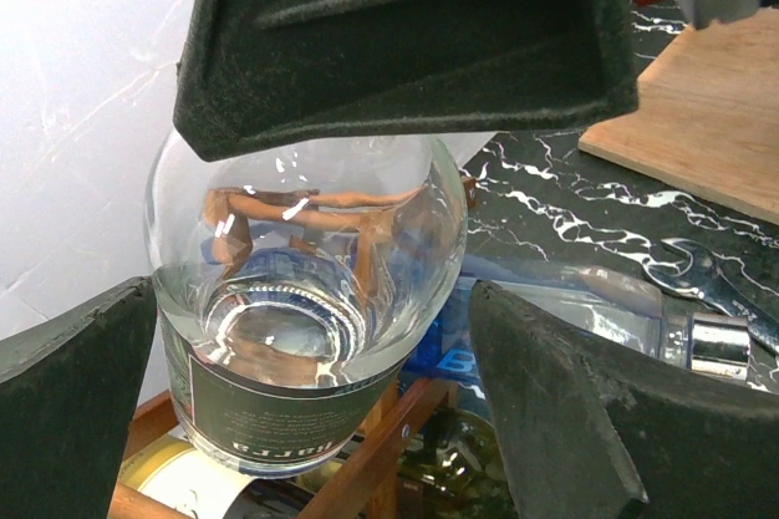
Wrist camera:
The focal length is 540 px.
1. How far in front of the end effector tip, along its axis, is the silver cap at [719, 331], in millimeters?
around 33 millimeters
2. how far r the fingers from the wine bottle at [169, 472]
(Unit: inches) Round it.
around 7 inches
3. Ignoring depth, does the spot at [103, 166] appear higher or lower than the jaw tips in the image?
higher
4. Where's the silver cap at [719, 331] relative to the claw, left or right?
right
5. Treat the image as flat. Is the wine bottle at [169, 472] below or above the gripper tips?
below
